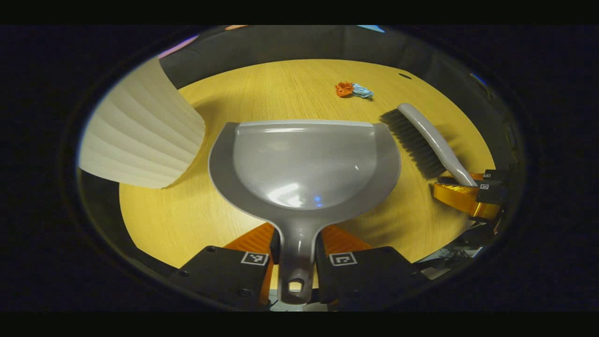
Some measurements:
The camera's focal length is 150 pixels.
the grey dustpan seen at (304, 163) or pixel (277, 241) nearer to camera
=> pixel (277, 241)
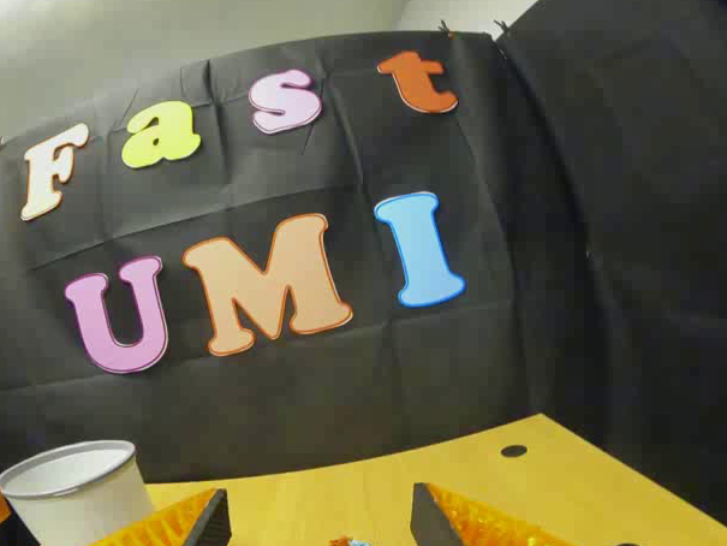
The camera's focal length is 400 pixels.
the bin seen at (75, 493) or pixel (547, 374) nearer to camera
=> bin seen at (75, 493)
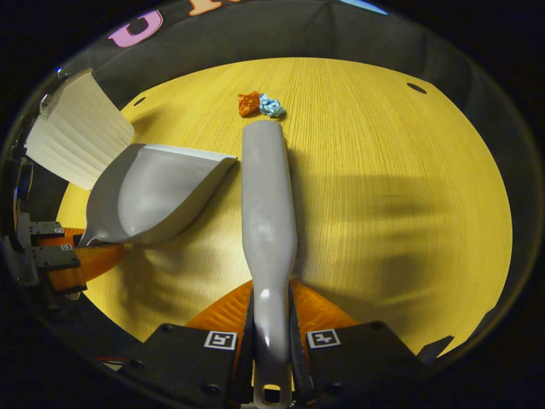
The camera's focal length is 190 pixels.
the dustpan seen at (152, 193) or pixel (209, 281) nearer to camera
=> pixel (209, 281)
